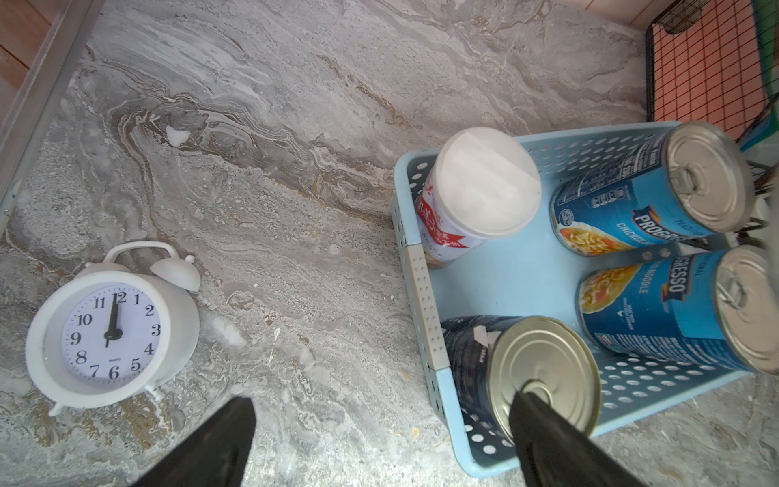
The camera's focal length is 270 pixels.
tell me up or down in the wrist image to point at the white-lidded can at [480, 195]
Answer: up
how far should the hand go to the side and up or down to be in front of the blue-labelled can at [674, 191]
Answer in millimeters. No need to be exact.
Answer: right: 210, then up: 33
Compute the distance between the fingertips and the basket at [517, 276]. Answer in millimeters. No need to be exact. Leave out the unit.
Answer: 236
Would the gripper still be short of the blue-labelled can at [674, 191] after advancing 76 millimeters in the direction it points? (yes/no)
Answer: Yes
how far left or right do the fingers have to go to be in line with the white-lidded can at [480, 195]
Answer in millimeters. No need to be exact.
Answer: right: 55
Check whether the end effector's approach axis comes within 44 millimeters of the dark can at [509, 354]. (yes/no)
Answer: No
